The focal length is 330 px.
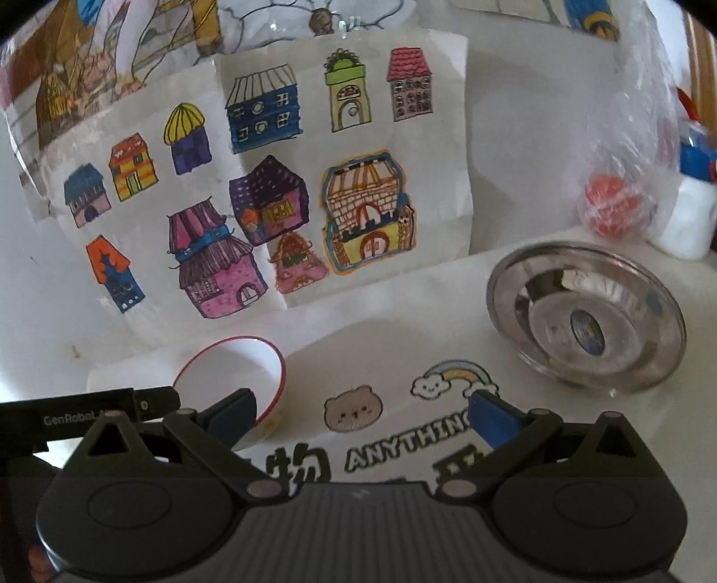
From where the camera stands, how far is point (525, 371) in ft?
0.680

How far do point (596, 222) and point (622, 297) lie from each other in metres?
0.121

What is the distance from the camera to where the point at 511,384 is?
0.664 feet

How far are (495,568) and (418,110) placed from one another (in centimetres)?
28.8

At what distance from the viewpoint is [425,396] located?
212 mm

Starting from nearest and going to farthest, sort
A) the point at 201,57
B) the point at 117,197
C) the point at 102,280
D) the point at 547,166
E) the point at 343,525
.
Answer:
the point at 343,525 < the point at 201,57 < the point at 117,197 < the point at 102,280 < the point at 547,166

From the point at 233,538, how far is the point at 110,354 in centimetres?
36.3

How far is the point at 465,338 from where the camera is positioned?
0.243 metres

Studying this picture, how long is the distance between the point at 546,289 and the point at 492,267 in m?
0.074

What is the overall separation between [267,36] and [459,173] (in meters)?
0.203

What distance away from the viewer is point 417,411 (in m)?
0.204

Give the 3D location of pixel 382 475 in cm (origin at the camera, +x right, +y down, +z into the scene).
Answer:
(1.2, 9.4, 17.5)

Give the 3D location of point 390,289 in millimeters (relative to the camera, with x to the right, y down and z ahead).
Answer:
(26, -21, 304)

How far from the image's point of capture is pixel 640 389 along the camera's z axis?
14.1 cm

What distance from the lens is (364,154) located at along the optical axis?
25.1 centimetres

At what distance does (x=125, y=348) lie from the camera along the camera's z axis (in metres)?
0.294

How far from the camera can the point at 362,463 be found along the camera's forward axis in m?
0.183

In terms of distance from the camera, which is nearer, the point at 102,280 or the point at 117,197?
the point at 117,197

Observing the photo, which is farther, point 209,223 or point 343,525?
point 209,223

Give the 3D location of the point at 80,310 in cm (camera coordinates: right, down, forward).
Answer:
(-29.3, -0.1, 25.5)

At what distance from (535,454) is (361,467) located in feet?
0.443

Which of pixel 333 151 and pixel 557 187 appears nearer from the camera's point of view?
pixel 333 151

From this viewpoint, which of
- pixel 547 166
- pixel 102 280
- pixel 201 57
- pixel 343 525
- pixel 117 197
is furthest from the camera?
pixel 547 166
